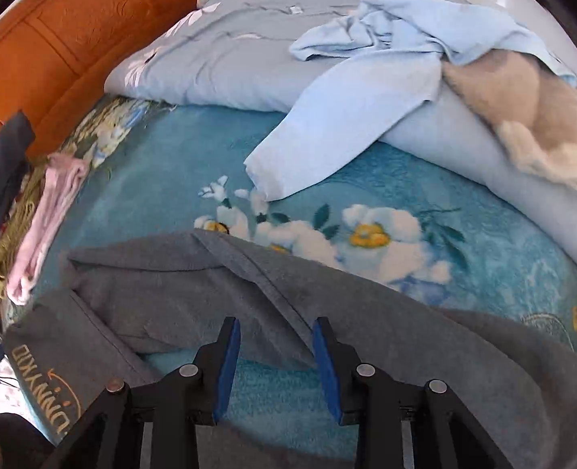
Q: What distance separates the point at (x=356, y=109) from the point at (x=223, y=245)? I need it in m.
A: About 0.159 m
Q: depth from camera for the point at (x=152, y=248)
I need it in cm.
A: About 20.2 cm
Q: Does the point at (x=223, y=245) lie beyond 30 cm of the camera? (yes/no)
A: No
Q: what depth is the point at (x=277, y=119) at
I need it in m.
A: About 0.263 m
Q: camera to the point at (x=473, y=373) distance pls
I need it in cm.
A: About 10.4 cm
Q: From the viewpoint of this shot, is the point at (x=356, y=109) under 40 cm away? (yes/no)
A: Yes
